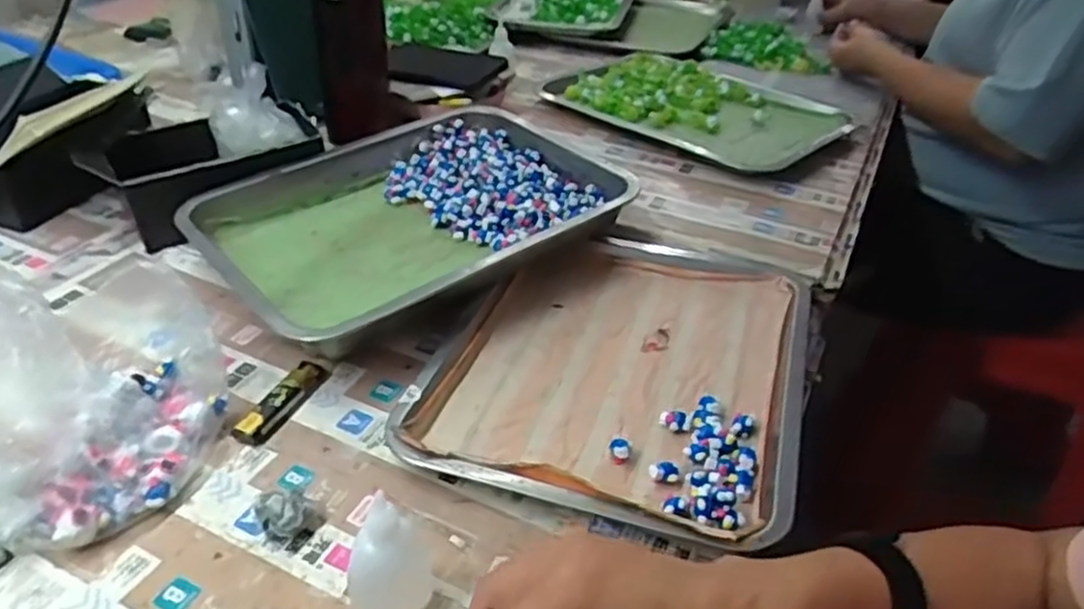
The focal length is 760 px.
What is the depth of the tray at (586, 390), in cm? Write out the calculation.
Opposite edges: (395, 405), (795, 506)
Real span ~ 31.4 cm
Span in the image = sqrt((795 - 395)**2 + (506 - 405)**2) = 413 px
Distance = focal length * real span / span in the image = 760 * 31.4 / 413 = 57.8 cm
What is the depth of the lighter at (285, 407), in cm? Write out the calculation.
Opposite edges: (241, 442), (321, 365)
Real span ~ 7.8 cm
Span in the image = sqrt((321 - 241)**2 + (442 - 365)**2) = 111 px
Distance = focal length * real span / span in the image = 760 * 7.8 / 111 = 53.4 cm
